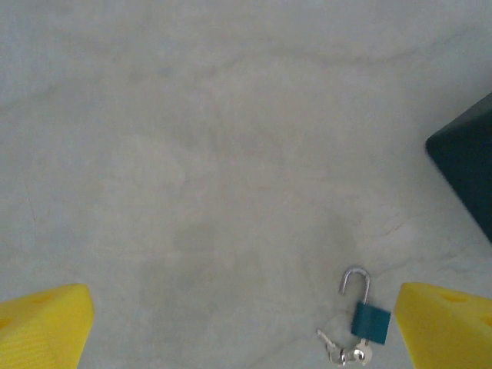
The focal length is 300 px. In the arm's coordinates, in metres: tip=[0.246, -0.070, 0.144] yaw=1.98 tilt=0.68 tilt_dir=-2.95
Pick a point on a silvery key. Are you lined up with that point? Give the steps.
Silvery key: at (343, 354)
Spot straight below the gripper: (211, 270)
Error right in the image ≈ 0.099 m
Error up in the image ≈ -0.064 m
Image right, in the arm's axes = (cos(yaw), sin(yaw)) = (cos(1.98), sin(1.98)) = (-0.398, 0.917)
Image up, in the arm's axes = (-sin(yaw), cos(yaw)) = (-0.917, -0.398)
Move = error right × image right + error up × image up = 0.099 × (-0.398, 0.917) + (-0.064) × (-0.917, -0.398) = (0.019, 0.116) m
New position = tip + move = (0.246, -0.070) + (0.019, 0.116) = (0.265, 0.046) m
Distance to move = √(0.019² + 0.116²) = 0.118 m
Lined up (within 0.02 m)? 0.118 ≥ 0.02, so no
